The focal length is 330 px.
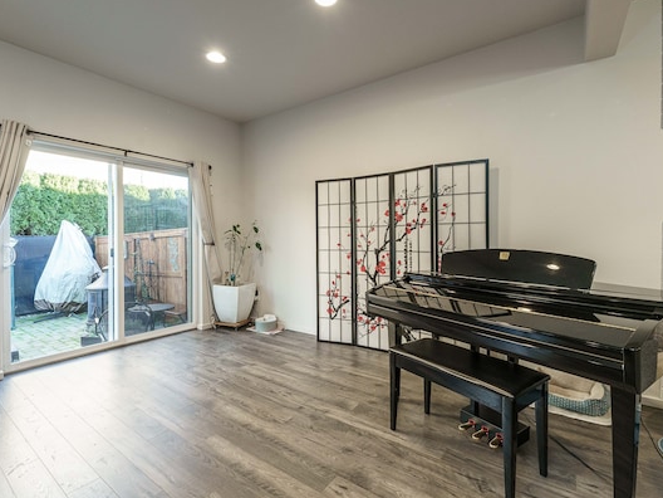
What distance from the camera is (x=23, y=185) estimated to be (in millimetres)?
2973

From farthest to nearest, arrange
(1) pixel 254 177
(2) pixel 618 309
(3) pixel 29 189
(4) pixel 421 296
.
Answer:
(1) pixel 254 177, (3) pixel 29 189, (4) pixel 421 296, (2) pixel 618 309

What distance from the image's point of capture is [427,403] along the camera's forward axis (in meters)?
2.17

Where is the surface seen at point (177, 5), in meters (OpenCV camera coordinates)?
(-1.09, -1.73, 2.31)

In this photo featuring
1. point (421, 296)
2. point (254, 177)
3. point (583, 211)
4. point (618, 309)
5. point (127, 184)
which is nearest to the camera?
point (618, 309)

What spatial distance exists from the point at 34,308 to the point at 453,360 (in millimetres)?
3701

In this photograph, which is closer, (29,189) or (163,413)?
(163,413)

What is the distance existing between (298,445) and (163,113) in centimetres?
381

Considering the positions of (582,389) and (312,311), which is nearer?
(582,389)

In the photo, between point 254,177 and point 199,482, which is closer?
point 199,482

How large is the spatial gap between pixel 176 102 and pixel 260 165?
4.06 ft

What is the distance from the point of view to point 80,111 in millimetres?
3225

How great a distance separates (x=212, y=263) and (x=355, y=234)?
1995 millimetres

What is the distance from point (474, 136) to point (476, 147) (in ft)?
0.36

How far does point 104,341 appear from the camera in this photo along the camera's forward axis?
3549mm

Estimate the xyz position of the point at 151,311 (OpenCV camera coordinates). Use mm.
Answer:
(-2141, 734, 3943)

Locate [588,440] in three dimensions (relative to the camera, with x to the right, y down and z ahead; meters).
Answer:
(1.48, 1.10, 1.89)

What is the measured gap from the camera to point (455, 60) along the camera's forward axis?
2989 millimetres

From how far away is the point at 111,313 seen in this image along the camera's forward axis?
142 inches

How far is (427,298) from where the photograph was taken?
1.94m

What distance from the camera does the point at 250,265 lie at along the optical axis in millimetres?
4746

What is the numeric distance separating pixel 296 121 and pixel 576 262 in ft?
11.0

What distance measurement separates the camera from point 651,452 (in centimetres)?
178
